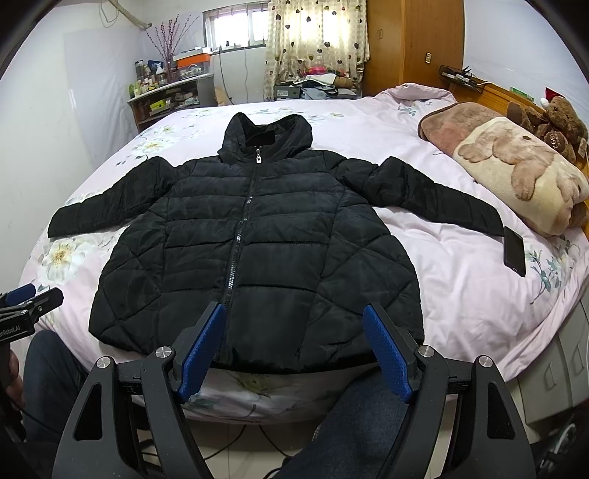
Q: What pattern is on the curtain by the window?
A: The cream curtain is covered in dark spots.
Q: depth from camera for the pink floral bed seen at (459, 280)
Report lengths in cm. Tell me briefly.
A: Depth: 30.1 cm.
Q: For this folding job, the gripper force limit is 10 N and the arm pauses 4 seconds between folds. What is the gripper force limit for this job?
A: 10 N
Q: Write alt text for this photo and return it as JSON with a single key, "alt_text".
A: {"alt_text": "A black hooded jacket laid flat on a light pink bedspread, with blue-padded gripper jaws in the foreground."}
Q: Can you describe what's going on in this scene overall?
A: A black padded coat with a hood is spread out flat on a bed in a bedroom, with its sleeves stretched to either side. Black gripper jaws with blue pads reach in from the bottom of the view. Around the bed are a window, a cluttered shelf, a wooden cupboard and some plush items.
